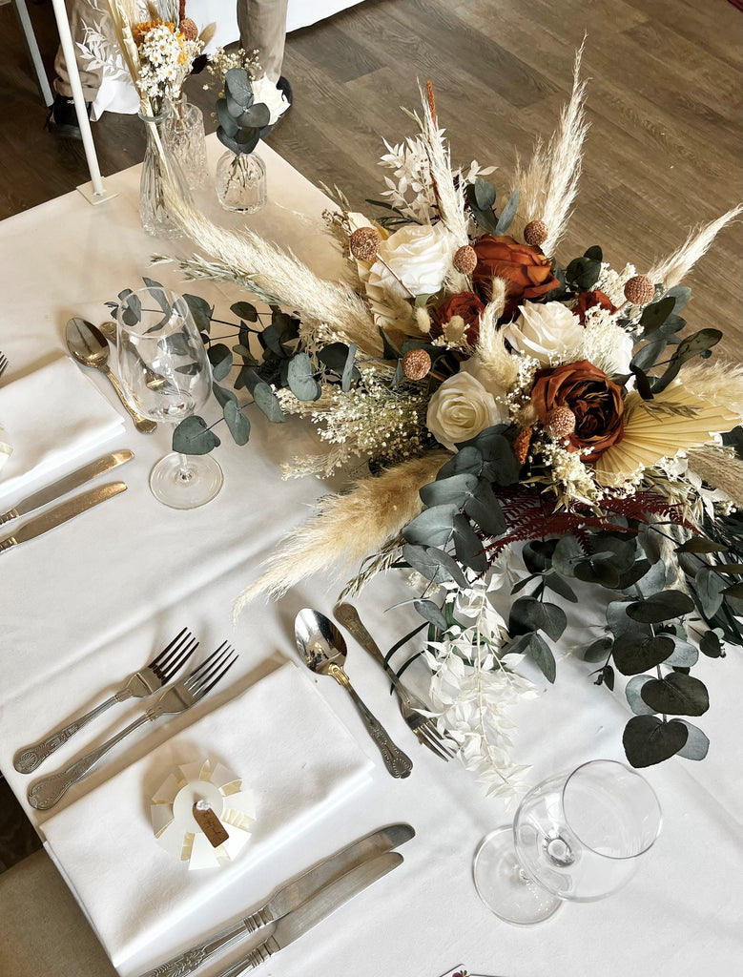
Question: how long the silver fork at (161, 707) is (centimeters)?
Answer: Probably 19.4 centimeters.

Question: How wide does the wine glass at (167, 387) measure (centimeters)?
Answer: 6.7 centimeters

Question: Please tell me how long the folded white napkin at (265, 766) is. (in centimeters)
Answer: around 22.7 centimeters

